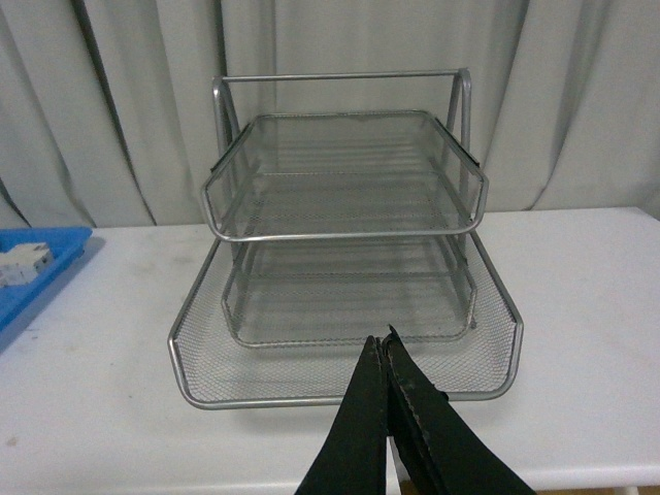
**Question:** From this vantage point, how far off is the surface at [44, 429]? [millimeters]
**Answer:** Its depth is about 380mm.

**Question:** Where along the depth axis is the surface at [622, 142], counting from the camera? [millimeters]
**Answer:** Its depth is about 623mm.

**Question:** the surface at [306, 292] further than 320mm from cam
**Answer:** Yes

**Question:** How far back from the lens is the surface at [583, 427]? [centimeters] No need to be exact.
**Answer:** I'd estimate 36cm.

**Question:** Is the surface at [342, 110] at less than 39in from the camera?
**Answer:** Yes

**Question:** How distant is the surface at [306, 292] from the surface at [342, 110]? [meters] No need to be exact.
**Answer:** Somewhere around 0.28m.

